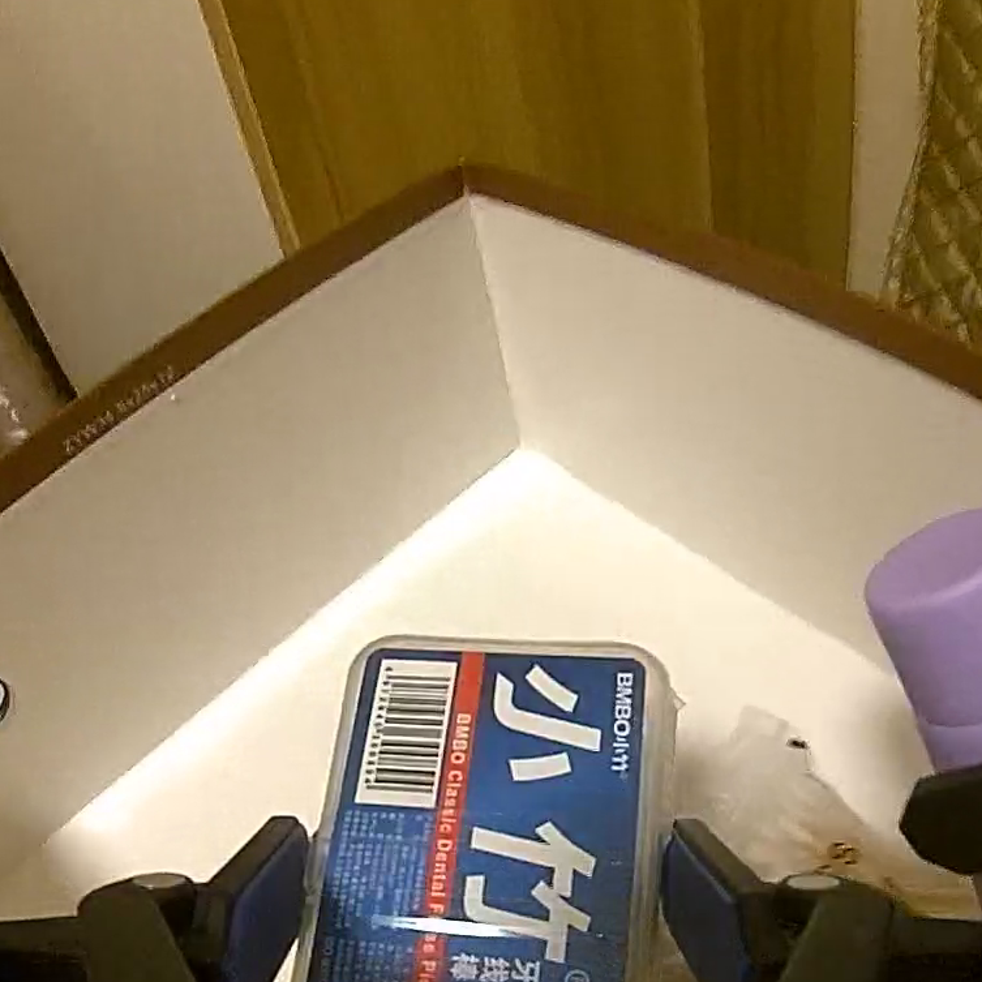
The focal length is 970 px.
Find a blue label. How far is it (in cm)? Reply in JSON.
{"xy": [483, 837], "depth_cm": 14.2}
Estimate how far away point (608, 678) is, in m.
0.154
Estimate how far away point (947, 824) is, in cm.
13.1
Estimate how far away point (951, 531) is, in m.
0.136
